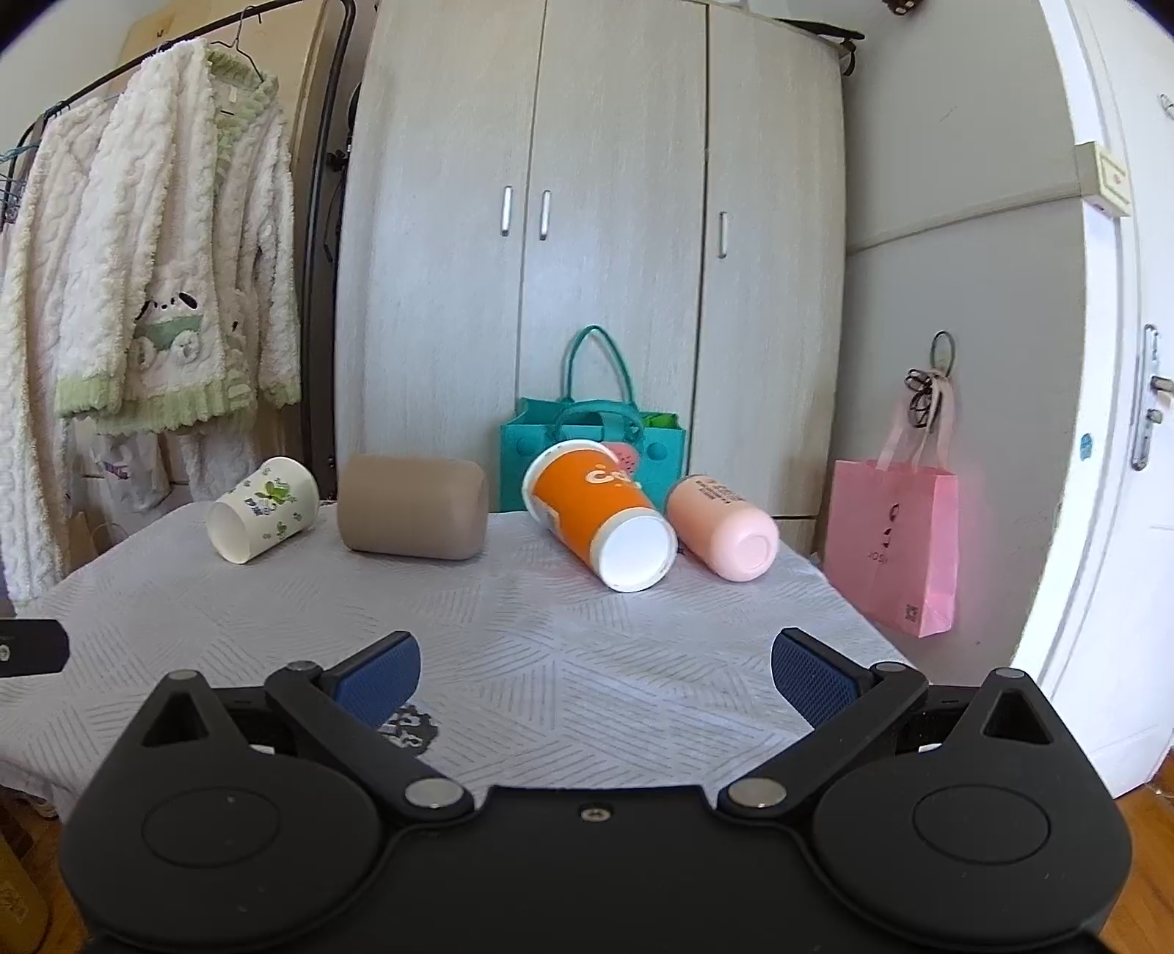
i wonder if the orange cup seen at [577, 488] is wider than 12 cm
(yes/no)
no

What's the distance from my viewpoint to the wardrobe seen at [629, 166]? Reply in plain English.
89.9 cm, roughly.

